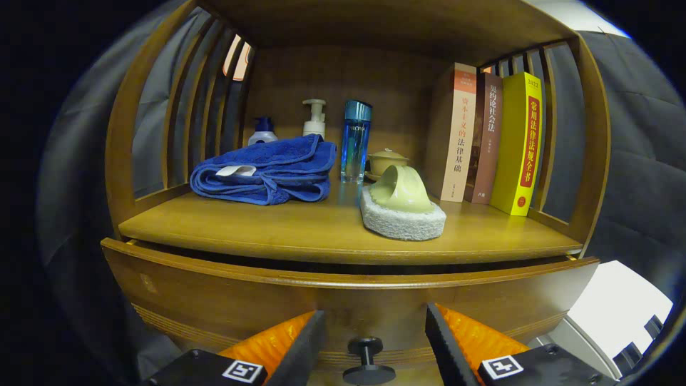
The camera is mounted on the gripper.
Please report the distance between the lens and the point at (374, 341).
=> 0.122 m
I need to know: is the point at (393, 48) over 0.2 m from the camera? Answer yes or no.
=> yes
How far off is the point at (418, 344) from the point at (393, 48)?
=> 0.617 m
What is the Euclidean distance between the point at (305, 222) and the point at (176, 173)?
=> 0.240 m
